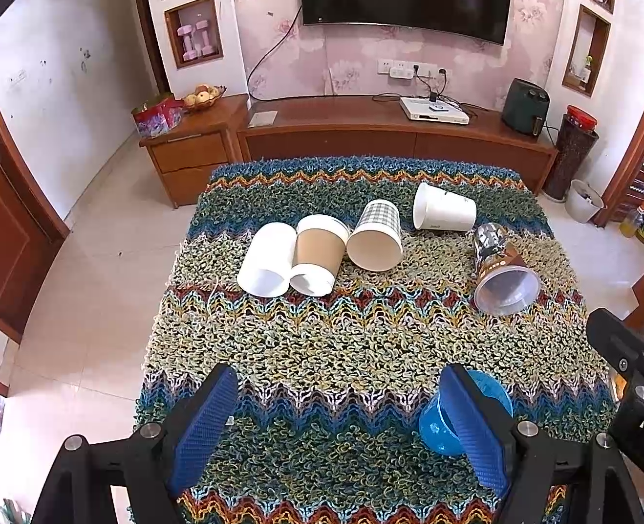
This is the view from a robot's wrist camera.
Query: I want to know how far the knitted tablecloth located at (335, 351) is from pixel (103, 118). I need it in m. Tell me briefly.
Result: I get 2.8 metres.
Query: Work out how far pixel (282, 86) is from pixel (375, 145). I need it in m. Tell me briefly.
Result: Looks like 0.7 metres.
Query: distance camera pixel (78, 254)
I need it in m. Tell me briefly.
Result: About 1.5 metres.
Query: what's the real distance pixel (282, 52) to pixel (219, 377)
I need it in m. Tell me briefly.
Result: About 1.7 metres apart.
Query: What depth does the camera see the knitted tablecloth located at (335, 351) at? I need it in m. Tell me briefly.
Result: I'd say 0.3 metres.
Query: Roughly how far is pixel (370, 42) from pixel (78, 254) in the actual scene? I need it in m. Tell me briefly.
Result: My estimate is 2.1 metres.
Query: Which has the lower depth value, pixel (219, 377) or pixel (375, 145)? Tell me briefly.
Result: Pixel (219, 377) is in front.
